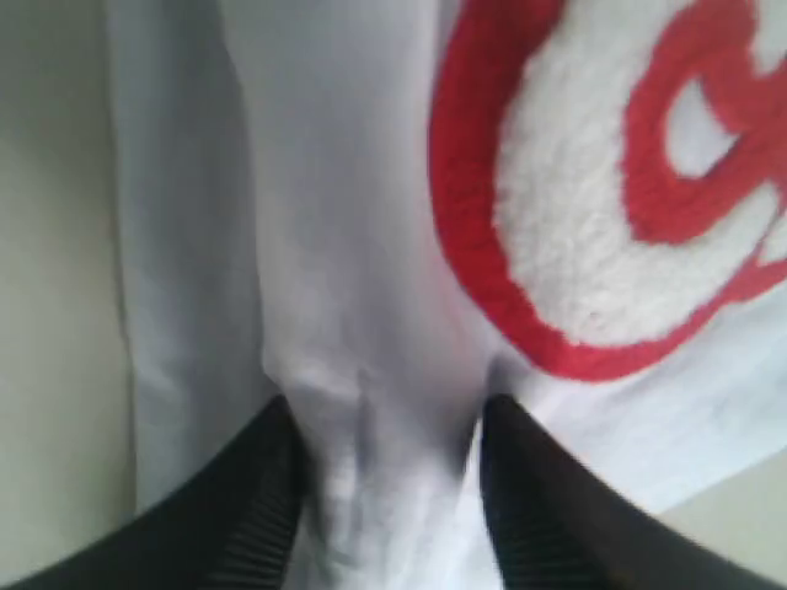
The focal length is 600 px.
how much do we translate the arm in the plane at right angles to the fingers to target the shirt at x=344, y=247
Tell me briefly. Shift 0.8 centimetres to the left and 3.9 centimetres up.
